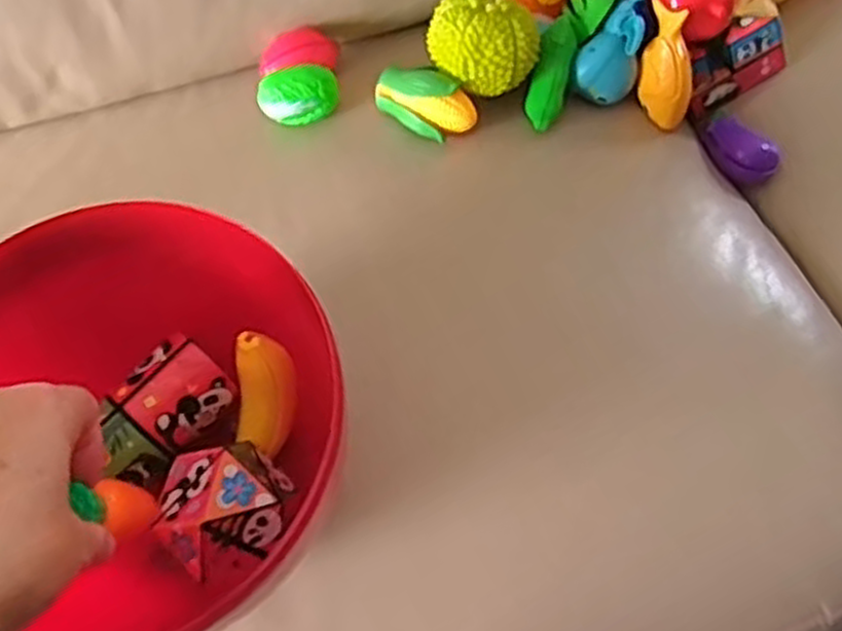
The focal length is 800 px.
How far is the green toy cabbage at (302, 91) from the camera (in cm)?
59.0
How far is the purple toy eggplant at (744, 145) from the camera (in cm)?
60.4
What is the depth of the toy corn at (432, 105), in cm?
58.1
